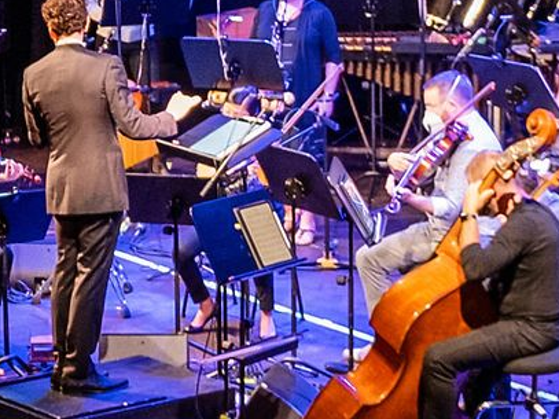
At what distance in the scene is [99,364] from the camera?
16.7 m

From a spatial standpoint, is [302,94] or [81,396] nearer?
[81,396]

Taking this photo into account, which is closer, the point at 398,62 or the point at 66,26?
the point at 66,26

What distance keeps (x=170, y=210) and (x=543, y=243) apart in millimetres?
3574

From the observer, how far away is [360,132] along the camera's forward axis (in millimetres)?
28611

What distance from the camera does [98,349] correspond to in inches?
693

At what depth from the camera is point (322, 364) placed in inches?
686

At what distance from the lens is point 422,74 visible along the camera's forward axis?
25105 mm

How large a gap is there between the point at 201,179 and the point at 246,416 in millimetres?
1628

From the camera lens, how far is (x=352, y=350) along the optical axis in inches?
635

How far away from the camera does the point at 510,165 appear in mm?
13405

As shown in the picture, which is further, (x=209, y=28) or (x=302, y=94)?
(x=209, y=28)

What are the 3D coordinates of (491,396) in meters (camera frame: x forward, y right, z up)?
(14.44, 0.94, -0.83)

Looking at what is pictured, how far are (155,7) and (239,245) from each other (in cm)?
754

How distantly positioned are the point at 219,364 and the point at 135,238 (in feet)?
22.4

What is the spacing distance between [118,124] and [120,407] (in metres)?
1.42

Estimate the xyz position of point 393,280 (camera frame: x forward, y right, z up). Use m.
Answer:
(18.53, 0.65, -0.41)

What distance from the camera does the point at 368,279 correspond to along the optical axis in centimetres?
1664

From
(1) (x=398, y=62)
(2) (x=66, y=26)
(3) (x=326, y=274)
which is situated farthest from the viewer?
(1) (x=398, y=62)

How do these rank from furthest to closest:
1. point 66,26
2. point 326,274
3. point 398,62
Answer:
point 398,62 → point 326,274 → point 66,26

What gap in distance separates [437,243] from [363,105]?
13956mm

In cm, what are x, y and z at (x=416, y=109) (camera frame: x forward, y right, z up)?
(2782, 118, 86)

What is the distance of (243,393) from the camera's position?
50.3 feet
